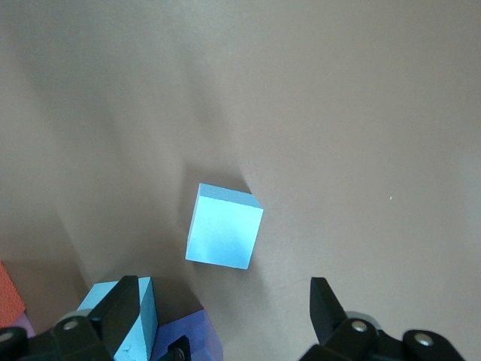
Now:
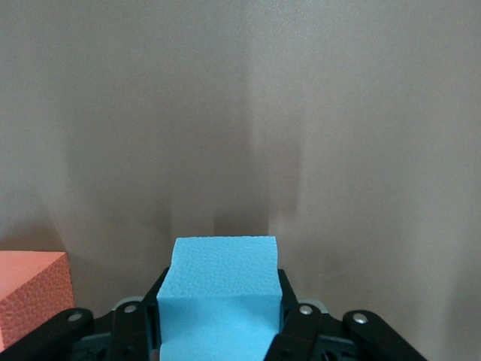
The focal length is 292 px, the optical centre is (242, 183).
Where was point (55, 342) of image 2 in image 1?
on the gripper
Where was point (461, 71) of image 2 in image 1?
[194, 78]
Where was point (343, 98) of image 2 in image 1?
[132, 114]
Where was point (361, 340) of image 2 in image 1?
on the gripper
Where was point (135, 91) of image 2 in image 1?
[7, 148]
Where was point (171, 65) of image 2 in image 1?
[23, 127]
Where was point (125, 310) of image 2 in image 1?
on the gripper
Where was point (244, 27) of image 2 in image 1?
[58, 93]
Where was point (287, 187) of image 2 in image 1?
[122, 176]
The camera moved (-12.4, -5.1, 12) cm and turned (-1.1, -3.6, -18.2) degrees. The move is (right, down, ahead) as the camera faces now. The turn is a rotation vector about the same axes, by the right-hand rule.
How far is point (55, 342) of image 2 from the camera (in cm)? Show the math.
In image 1: it moves with the camera, so can't triangulate
Depth by eye ≈ 9.4 cm
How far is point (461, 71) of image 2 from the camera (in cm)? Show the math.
In image 1: (194, 78)
Lens distortion: small
With the camera's turn undone = (194, 78) rotated by (1.1, 3.6, 18.2) degrees = (248, 65)
Shift in x = 248 - 461 = -213 px
Pixels from centre = 248 - 242 = 6 px
Depth = (focal length · move right - pixels from centre · move ahead) / shift = (292 · (-12.4) - 6 · 12) / (-213) = (-3620.8 - 72) / (-213) = -3692.8 / (-213) = 17.3 cm
